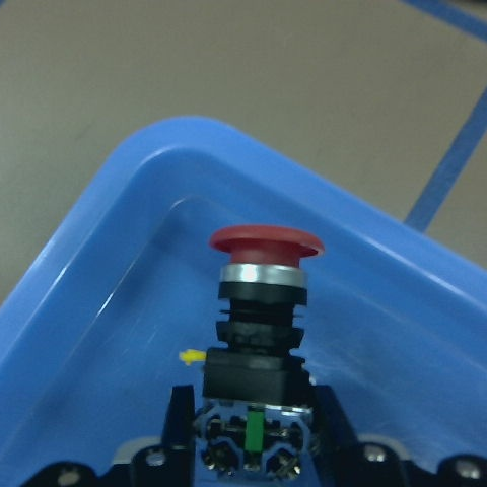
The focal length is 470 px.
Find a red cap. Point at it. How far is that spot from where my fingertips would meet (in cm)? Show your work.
Where the fingertips would meet: pixel (250, 414), depth ≈ 16.0 cm
Red cap: pixel (253, 244), depth ≈ 14.3 cm
Forward = object depth − fingertip depth = 14.3 − 16.0 = -1.7 cm
Right of the fingertips ≈ 0.0 cm
Down from the fingertips ≈ -5.8 cm
Straight-line distance = √(forward² + right² + down²) = √((-1.7)² + 0.0² + (-5.8)²) = 6.0 cm
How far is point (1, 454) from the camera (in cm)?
19.2
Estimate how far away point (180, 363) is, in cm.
19.5
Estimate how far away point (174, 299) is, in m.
0.201
